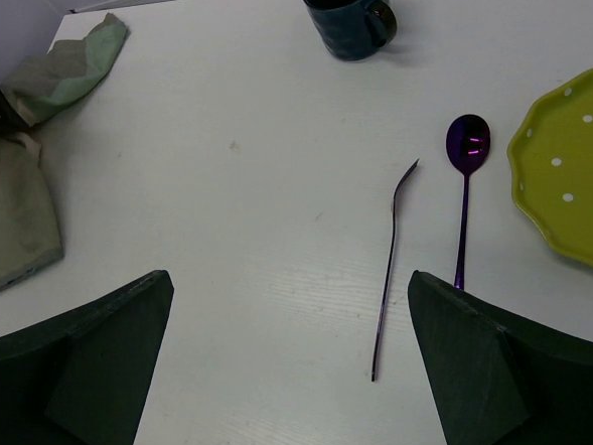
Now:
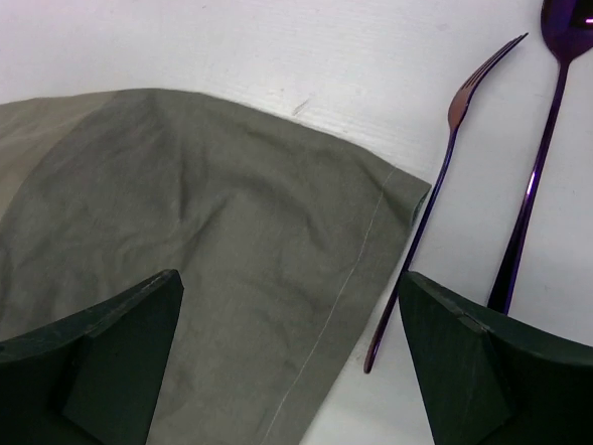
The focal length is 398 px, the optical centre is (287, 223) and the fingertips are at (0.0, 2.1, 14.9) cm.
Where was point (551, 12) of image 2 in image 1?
[450, 149]
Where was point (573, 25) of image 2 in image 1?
[463, 155]
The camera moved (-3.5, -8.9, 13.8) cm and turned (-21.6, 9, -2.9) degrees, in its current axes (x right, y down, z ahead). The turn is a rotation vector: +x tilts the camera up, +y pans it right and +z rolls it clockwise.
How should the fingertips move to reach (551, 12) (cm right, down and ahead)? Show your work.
In image 1: (450, 149)
Lens distortion: small
Without the rotation = (450, 149) rotated by (21.6, -9, 2.9) degrees = (407, -9)
Shift in x = 407 - 551 = -144 px
Pixels from centre = 407 - 287 = 120 px
Depth = (focal length * move right - pixels from centre * move ahead) / shift = (398 * (-3.5) - 120 * 13.8) / (-144) = (-1393 - 1656) / (-144) = -3049 / (-144) = 21.2 cm
Right of the camera ≈ 14.3 cm
Down from the camera ≈ -11.4 cm
From the fingertips = (right, down, depth) - fingertips = (14.3, -11.4, 21.2) - (0.0, 2.1, 14.9) = (14.3, -13.5, 6.3) cm
Between the fingers? no
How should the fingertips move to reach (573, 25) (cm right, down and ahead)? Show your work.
In image 1: (463, 155)
Lens distortion: small
Without the rotation = (463, 155) rotated by (21.6, -9, 2.9) degrees = (418, 0)
Shift in x = 418 - 573 = -155 px
Pixels from centre = 418 - 287 = 131 px
Depth = (focal length * move right - pixels from centre * move ahead) / shift = (398 * (-3.5) - 131 * 13.8) / (-155) = (-1393 - 1807.8) / (-155) = -3200.8 / (-155) = 20.7 cm
Right of the camera ≈ 15.1 cm
Down from the camera ≈ -10.5 cm
From the fingertips = (right, down, depth) - fingertips = (15.1, -10.5, 20.7) - (0.0, 2.1, 14.9) = (15.1, -12.6, 5.8) cm
Between the fingers? no
